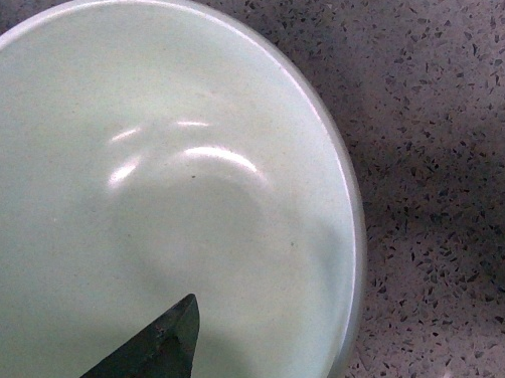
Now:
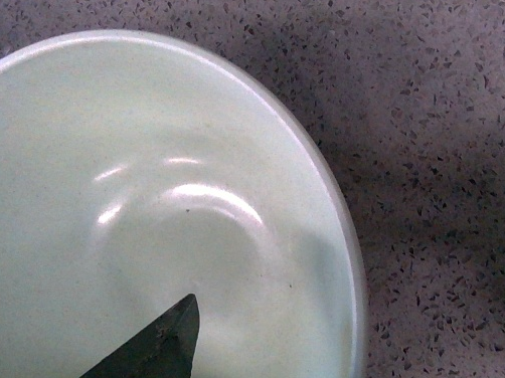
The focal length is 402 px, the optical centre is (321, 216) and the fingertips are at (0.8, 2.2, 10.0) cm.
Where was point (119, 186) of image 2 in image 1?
[127, 152]
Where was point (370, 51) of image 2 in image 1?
[365, 23]
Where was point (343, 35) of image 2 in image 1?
[339, 8]
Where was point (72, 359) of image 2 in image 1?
[86, 318]
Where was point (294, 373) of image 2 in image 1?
[296, 324]
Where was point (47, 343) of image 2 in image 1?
[62, 302]
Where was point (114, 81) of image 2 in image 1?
[127, 47]
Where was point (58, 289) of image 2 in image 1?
[70, 252]
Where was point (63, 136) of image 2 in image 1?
[75, 102]
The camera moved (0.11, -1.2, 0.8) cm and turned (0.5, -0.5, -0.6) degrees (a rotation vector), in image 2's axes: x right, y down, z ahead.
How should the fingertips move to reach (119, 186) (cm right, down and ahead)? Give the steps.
Match in image 1: (127, 152)
Lens distortion: small
Without the rotation = (127, 152) rotated by (-0.5, 0.5, 0.6) degrees = (132, 154)
Shift in y = 154 - 186 = -32 px
Pixels from centre = 154 - 216 = -62 px
Depth = (focal length × move down - pixels from centre × move ahead) / shift = (402 × (-1.2) - (-62) × 0.8) / (-32) = (-482.4 - (-49.6)) / (-32) = -432.8 / (-32) = 13.5 cm
Right of the camera = (x - centre x) × depth / focal length = (119 - 321) × 13.5 / 402 = -6.8 cm
Down from the camera = (y - centre y) × depth / focal length = (186 - 216) × 13.5 / 402 = -1.0 cm
Offset = (right, down, depth) - fingertips = (-6.8, -1.0, 13.5) - (0.8, 2.2, 10.0) = (-7.6, -3.2, 3.5) cm
Between the fingers? no
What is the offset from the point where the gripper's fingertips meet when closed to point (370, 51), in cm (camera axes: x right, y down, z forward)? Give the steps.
Match in image 1: (365, 23)
Lens distortion: small
Without the rotation = (365, 23) rotated by (-0.5, 0.5, 0.6) degrees = (370, 28)
Shift in y = 28 - 51 = -23 px
Pixels from centre = 28 - 216 = -188 px
Depth = (focal length × move down - pixels from centre × move ahead) / shift = (402 × (-1.2) - (-188) × 0.8) / (-23) = (-482.4 - (-150.4)) / (-23) = -332 / (-23) = 14.4 cm
Right of the camera = (x - centre x) × depth / focal length = (370 - 321) × 14.4 / 402 = 1.8 cm
Down from the camera = (y - centre y) × depth / focal length = (51 - 216) × 14.4 / 402 = -5.9 cm
Offset = (right, down, depth) - fingertips = (1.8, -5.9, 14.4) - (0.8, 2.2, 10.0) = (1.0, -8.1, 4.4) cm
Between the fingers? no
